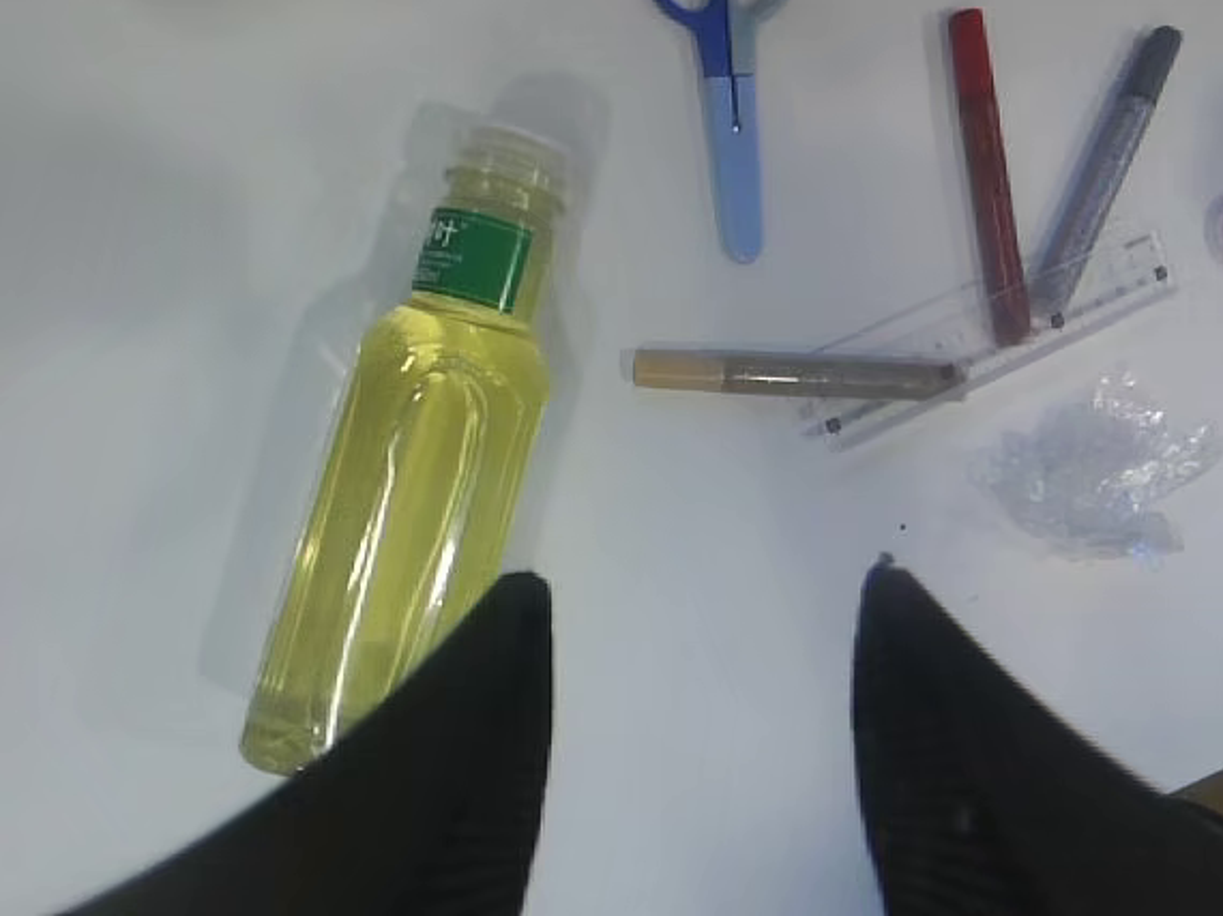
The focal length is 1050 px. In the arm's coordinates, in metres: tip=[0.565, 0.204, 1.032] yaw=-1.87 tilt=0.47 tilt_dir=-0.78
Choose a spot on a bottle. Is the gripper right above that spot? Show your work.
Bottle: pixel (402, 539)
Where the gripper would land: (530, 484)
Gap right in the picture ≈ -0.041 m
Gap up in the picture ≈ -0.012 m
Picture right, in the arm's axes = (cos(yaw), sin(yaw)) = (cos(-1.87), sin(-1.87)) = (-0.295, -0.956)
Picture up, in the arm's axes = (-sin(yaw), cos(yaw)) = (0.956, -0.295)
Move = gap right × picture right + gap up × picture up = -0.041 × (-0.295, -0.956) + (-0.012) × (0.956, -0.295) = (0.001, 0.043) m
Goal = tip + move = (0.565, 0.204) + (0.001, 0.043) = (0.566, 0.247) m
Length of the move = √(0.001² + 0.043²) = 0.043 m
Lined up (within 0.02 m)? 0.043 ≥ 0.02, so no
